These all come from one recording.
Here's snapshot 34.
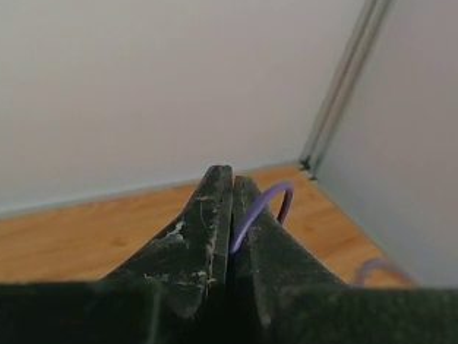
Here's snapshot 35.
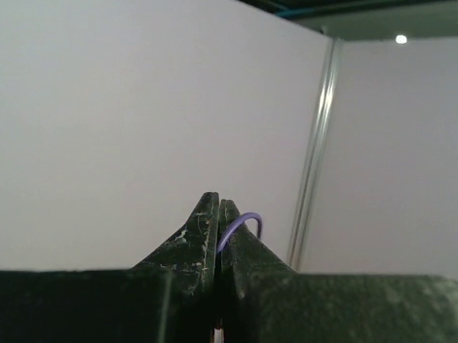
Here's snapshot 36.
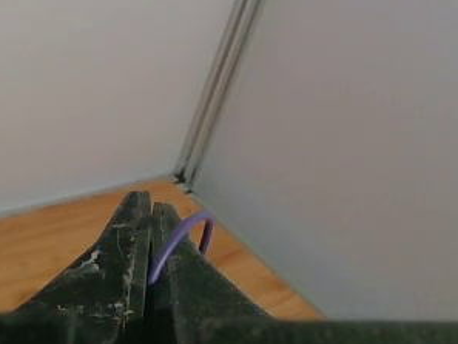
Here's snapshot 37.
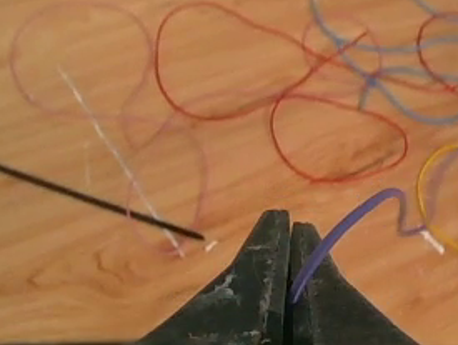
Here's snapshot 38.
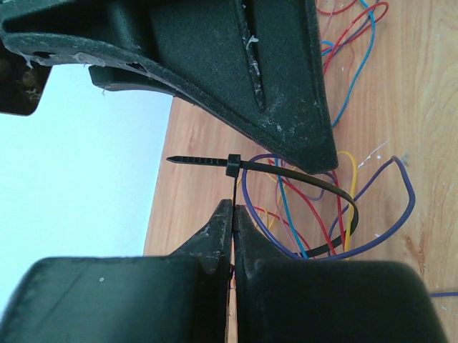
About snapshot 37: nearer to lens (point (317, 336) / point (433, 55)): Point (317, 336)
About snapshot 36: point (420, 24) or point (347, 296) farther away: Point (347, 296)
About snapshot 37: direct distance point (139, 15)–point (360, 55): 7.0 in
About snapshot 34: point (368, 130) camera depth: 40.1 in
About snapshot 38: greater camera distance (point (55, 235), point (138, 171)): Point (138, 171)
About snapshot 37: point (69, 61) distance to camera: 19.0 in
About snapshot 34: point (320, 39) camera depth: 37.2 in
